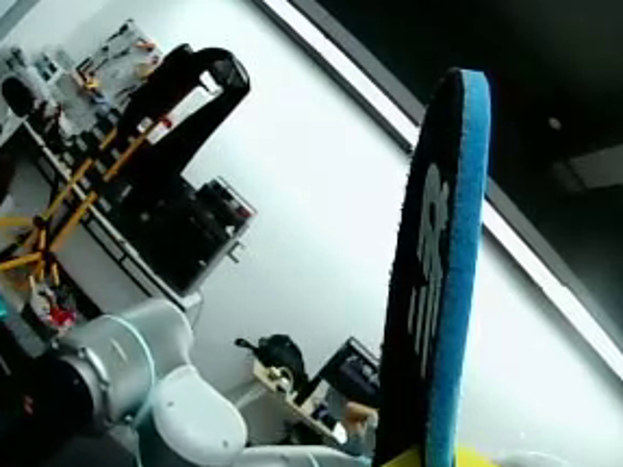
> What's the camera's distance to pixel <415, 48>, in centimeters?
Roughly 297.9 cm.
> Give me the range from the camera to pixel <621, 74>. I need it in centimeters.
Roughly 208.0 cm.
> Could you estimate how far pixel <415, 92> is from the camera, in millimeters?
Roughly 2976 mm.
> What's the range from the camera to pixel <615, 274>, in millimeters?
Roughly 2954 mm.
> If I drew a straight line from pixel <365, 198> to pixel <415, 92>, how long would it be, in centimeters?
Roughly 82.9 cm.
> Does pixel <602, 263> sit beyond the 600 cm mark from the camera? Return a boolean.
False
